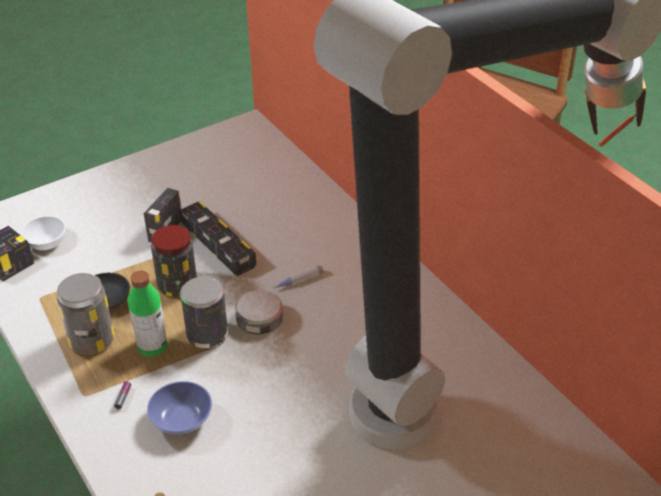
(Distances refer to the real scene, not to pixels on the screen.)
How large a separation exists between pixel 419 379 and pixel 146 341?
49.5 centimetres

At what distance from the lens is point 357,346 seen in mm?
1558

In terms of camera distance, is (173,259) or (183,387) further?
(173,259)

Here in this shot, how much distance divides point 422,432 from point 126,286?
0.63 meters

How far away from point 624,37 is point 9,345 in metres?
1.15

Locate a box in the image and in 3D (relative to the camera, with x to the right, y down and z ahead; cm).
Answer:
(163, 212), at (-32.3, -6.9, 192.7)

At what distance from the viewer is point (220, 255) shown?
1904 mm

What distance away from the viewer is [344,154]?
201.1 cm

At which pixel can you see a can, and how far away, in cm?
[259,312], 176.5 cm

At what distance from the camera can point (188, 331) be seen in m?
1.73

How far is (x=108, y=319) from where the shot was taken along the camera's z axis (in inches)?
67.76

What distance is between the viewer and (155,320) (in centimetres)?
168.6

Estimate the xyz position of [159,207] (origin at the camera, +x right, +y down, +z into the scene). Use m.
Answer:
(-0.330, -0.077, 1.922)

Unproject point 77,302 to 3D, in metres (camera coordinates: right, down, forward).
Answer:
(-0.419, 0.091, 1.652)

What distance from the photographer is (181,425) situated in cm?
161.8

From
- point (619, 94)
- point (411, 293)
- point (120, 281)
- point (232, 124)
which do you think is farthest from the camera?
point (232, 124)

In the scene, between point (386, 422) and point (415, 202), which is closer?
point (415, 202)

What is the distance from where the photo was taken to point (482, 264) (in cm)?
172.6

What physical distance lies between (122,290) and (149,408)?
1.019 ft
